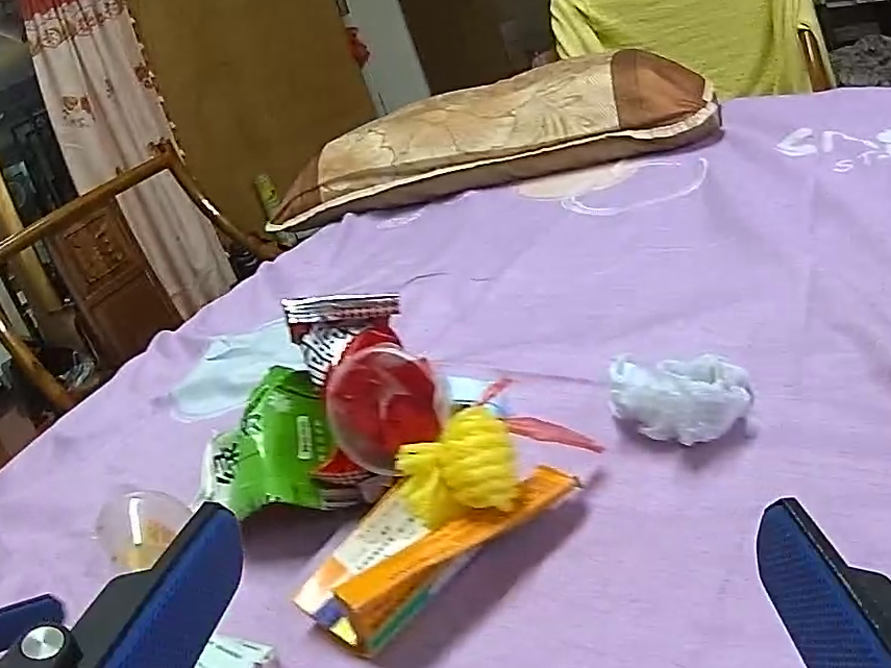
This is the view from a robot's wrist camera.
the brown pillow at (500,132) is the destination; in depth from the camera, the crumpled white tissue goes farther
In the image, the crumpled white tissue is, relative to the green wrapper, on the right.
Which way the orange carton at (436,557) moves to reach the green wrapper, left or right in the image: left.
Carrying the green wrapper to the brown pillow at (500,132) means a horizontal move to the right in the frame.
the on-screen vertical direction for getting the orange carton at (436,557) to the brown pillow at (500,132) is up
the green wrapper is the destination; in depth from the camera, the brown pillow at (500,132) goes closer
